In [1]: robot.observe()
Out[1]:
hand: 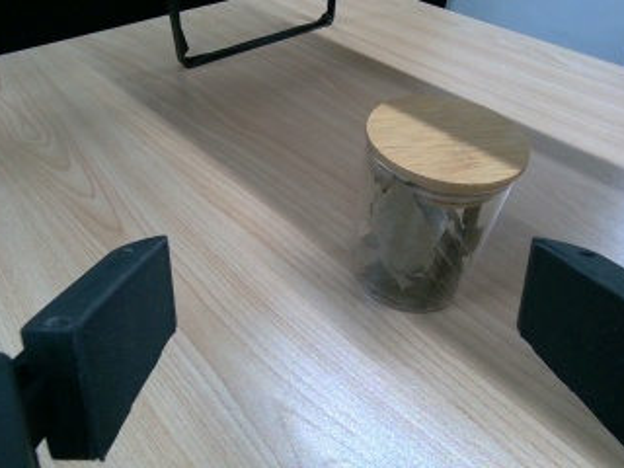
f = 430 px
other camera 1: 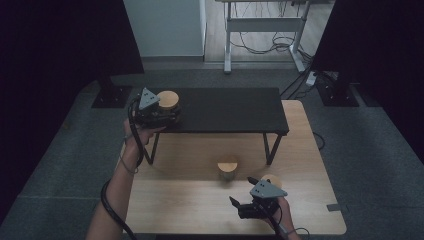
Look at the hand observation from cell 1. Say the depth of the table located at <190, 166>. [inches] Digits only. 11.6
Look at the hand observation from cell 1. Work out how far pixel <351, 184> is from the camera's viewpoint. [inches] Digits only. 11.3
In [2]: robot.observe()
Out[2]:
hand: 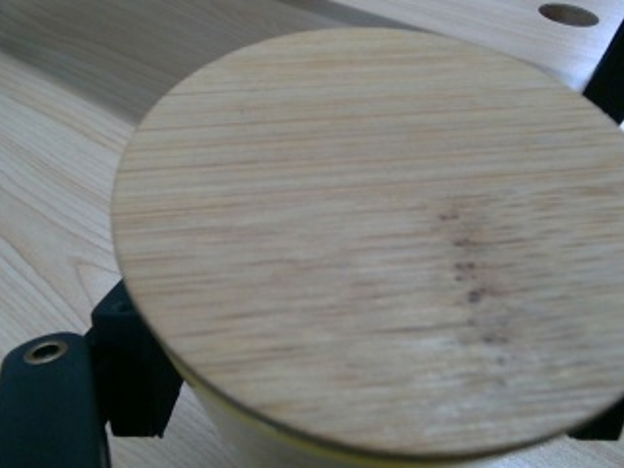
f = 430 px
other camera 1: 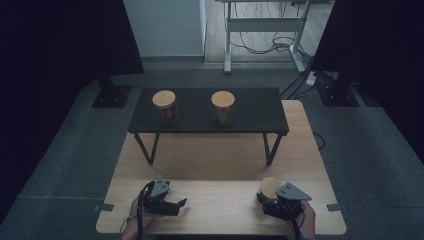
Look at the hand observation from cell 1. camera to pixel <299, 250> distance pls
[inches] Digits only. 9.6
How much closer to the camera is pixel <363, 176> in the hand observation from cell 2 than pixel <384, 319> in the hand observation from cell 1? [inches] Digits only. 6.5
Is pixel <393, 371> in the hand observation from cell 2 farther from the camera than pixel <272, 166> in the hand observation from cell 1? no
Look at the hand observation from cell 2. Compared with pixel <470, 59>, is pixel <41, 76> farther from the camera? yes
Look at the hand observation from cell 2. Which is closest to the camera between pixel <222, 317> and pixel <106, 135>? pixel <222, 317>
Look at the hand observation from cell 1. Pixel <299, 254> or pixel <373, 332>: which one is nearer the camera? pixel <373, 332>
